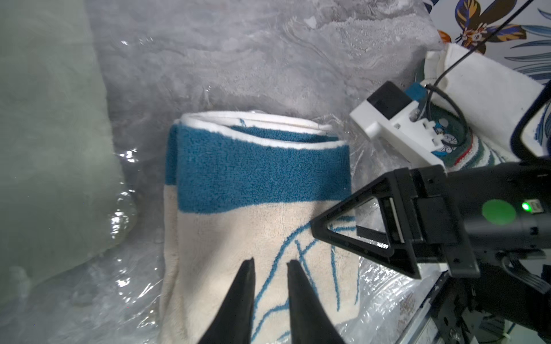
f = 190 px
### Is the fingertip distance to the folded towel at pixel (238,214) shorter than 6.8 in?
yep

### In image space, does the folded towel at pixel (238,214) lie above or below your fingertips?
above

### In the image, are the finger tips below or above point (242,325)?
above

